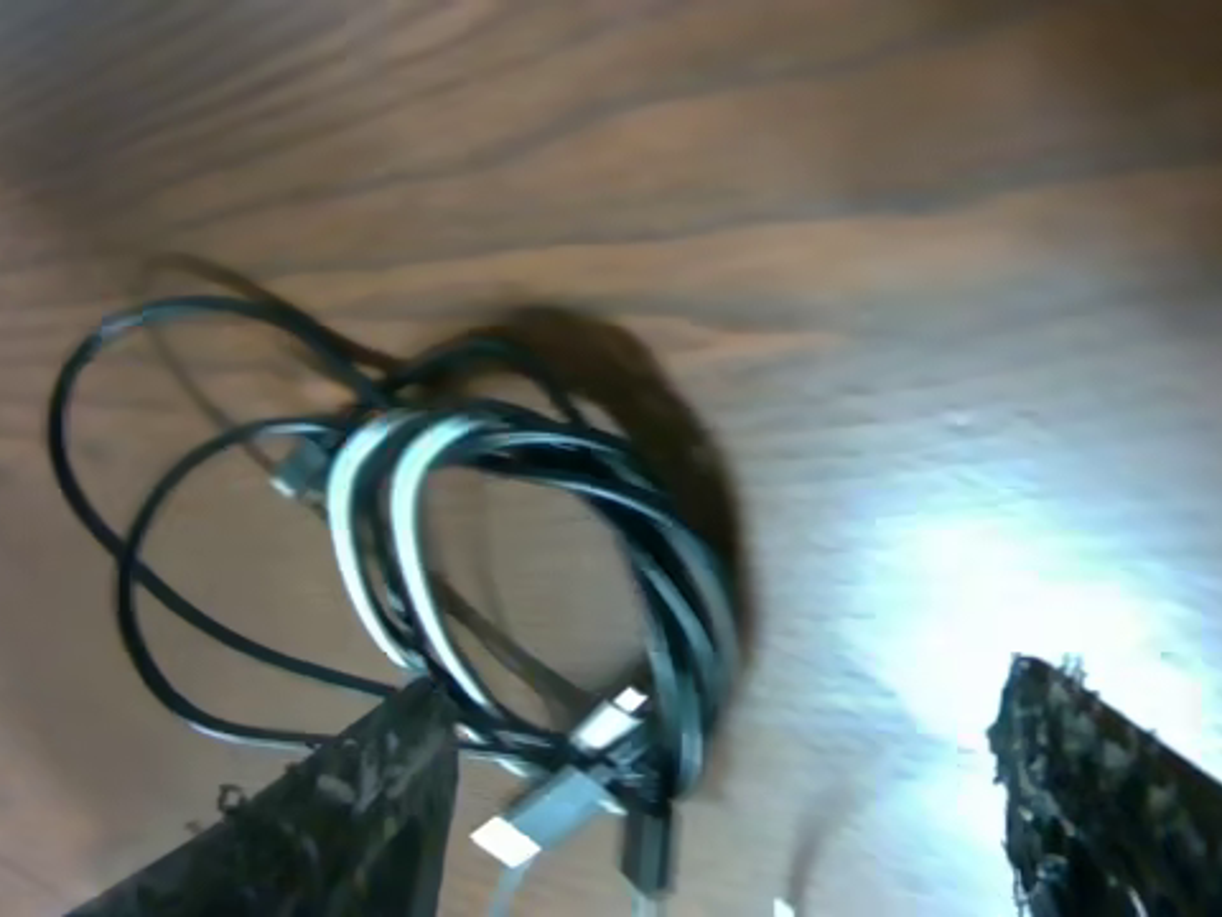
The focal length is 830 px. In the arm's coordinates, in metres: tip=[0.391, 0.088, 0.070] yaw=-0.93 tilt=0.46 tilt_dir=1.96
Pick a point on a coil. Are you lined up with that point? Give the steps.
Coil: pixel (510, 574)
Where the gripper would land: (884, 517)
Error right in the picture ≈ -0.097 m
Error up in the picture ≈ -0.035 m
Picture right, in the arm's axes = (cos(yaw), sin(yaw)) = (cos(-0.93), sin(-0.93)) = (0.598, -0.802)
Picture up, in the arm's axes = (-sin(yaw), cos(yaw)) = (0.802, 0.598)
Move = error right × picture right + error up × picture up = -0.097 × (0.598, -0.802) + (-0.035) × (0.802, 0.598) = (-0.086, 0.057) m
Target = tip + move = (0.391, 0.088) + (-0.086, 0.057) = (0.305, 0.145) m
Distance to move = √((-0.086)² + 0.057²) = 0.103 m
Lined up (within 0.02 m)? 0.103 ≥ 0.02, so no
